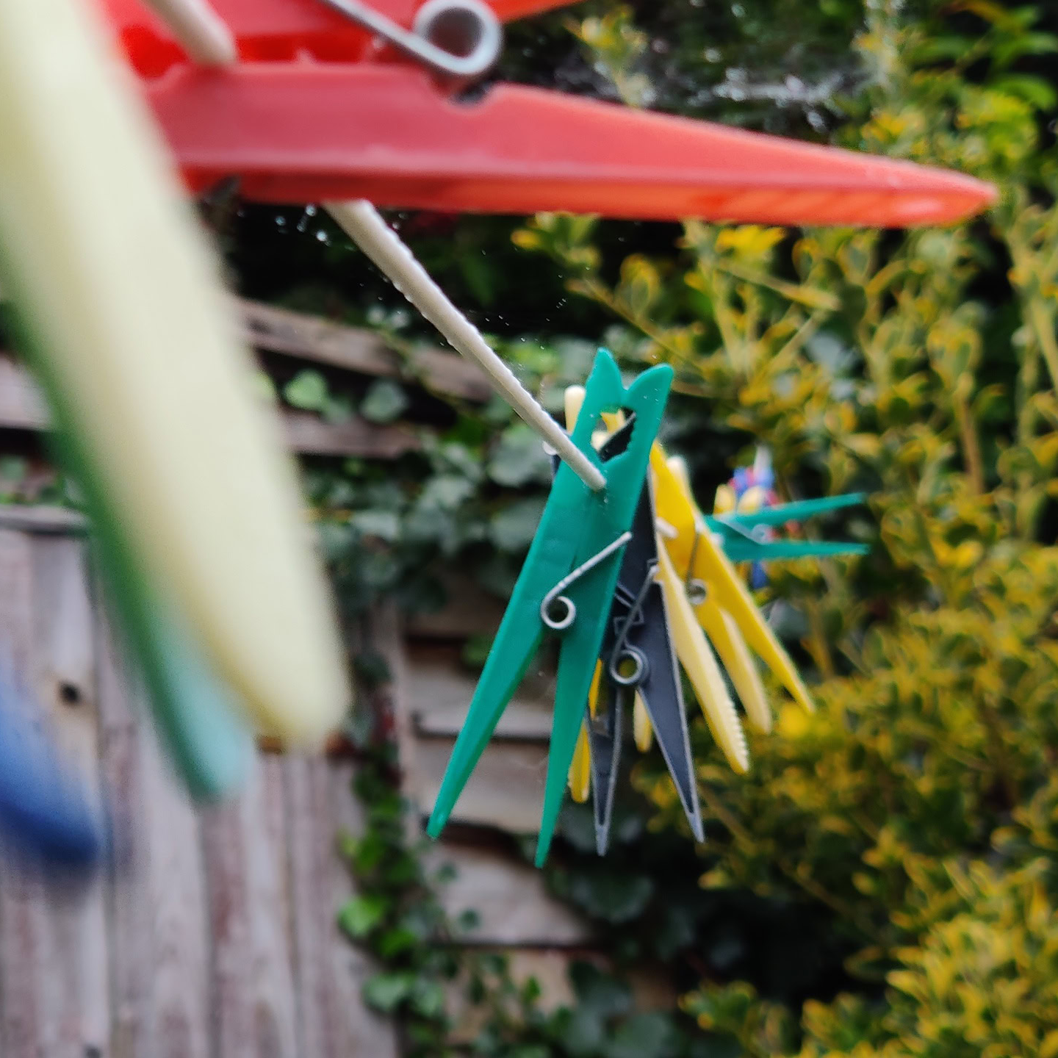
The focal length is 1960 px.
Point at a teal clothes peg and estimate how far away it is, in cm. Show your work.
Pixel: (566, 587)
Edge pixels: (439, 832), (655, 367)
Size in pixels = sqrt((655 - 439)**2 + (832 - 367)**2) = 513 px
Actual size ~ 7.7 cm
Depth = focal length * actual size / size in pixels = 1960 * 7.7 / 513 = 29.4 cm
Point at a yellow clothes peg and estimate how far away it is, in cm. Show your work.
Pixel: (593, 690)
Edge pixels: (582, 388), (582, 803)
Size in pixels = 803 - 388 = 415 px
Actual size ~ 6.8 cm
Depth = focal length * actual size / size in pixels = 1960 * 6.8 / 415 = 32.1 cm
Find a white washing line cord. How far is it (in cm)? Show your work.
Pixel: (453, 323)
Edge pixels: (341, 202), (600, 487)
Size in pixels = sqrt((600 - 341)**2 + (487 - 202)**2) = 385 px
Actual size ~ 4.7 cm
Depth = focal length * actual size / size in pixels = 1960 * 4.7 / 385 = 23.9 cm
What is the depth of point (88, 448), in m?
0.156
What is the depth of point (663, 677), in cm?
30.5
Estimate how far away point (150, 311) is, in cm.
15.7
